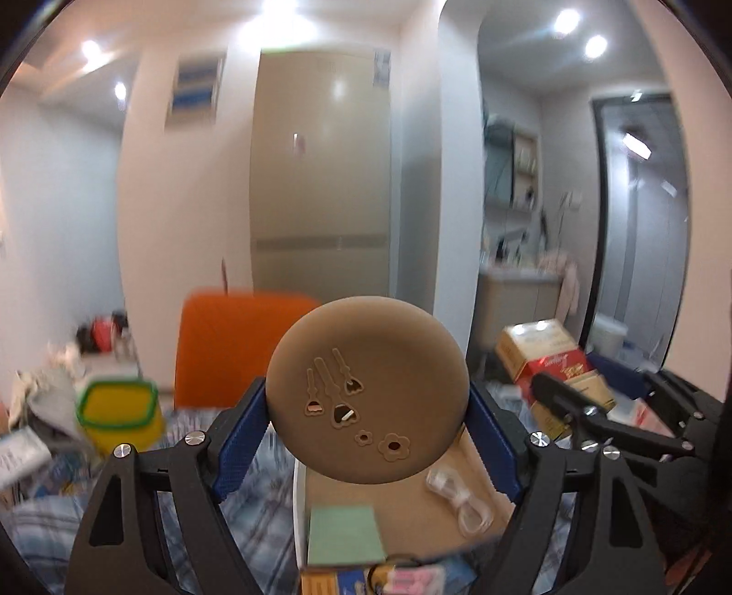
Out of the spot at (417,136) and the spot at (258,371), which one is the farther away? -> The spot at (417,136)
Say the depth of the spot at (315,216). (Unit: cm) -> 94.8 cm
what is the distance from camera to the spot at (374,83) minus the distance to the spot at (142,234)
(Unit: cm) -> -32.7 cm
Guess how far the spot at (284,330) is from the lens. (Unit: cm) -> 49.1 cm
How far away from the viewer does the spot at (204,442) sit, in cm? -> 6.6 cm
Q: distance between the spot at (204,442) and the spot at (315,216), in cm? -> 95.8 cm
